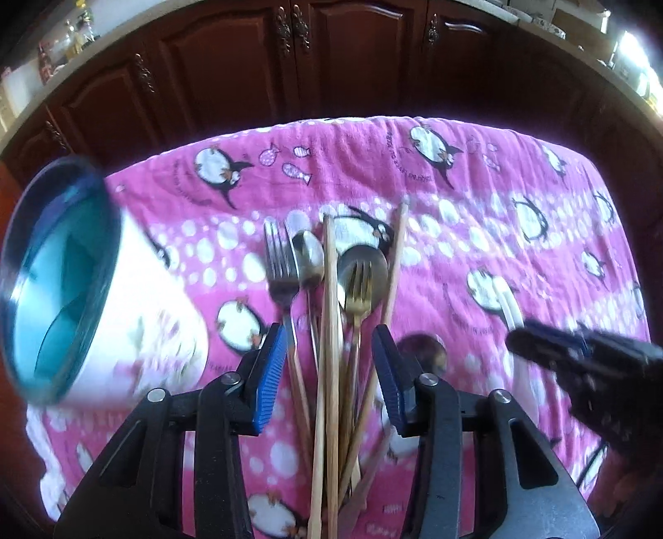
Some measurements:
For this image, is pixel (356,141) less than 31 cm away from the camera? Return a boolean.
True

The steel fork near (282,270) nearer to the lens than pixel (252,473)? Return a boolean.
False

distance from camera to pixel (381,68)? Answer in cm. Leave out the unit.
58

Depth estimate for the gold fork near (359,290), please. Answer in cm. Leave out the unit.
17

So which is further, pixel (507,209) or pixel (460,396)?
pixel (507,209)

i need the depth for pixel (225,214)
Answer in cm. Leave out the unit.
20

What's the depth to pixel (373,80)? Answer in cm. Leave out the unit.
62

